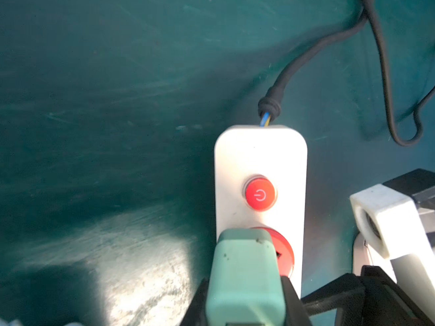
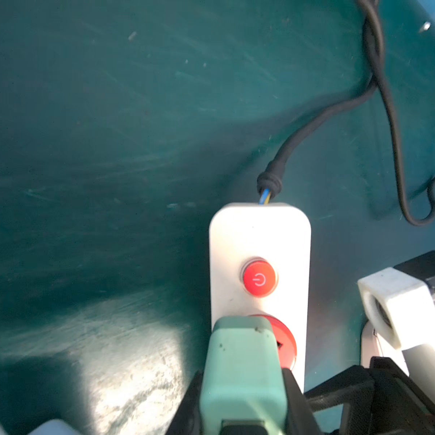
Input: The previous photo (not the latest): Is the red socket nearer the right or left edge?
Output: right
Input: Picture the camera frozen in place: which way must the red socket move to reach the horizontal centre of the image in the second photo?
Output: left
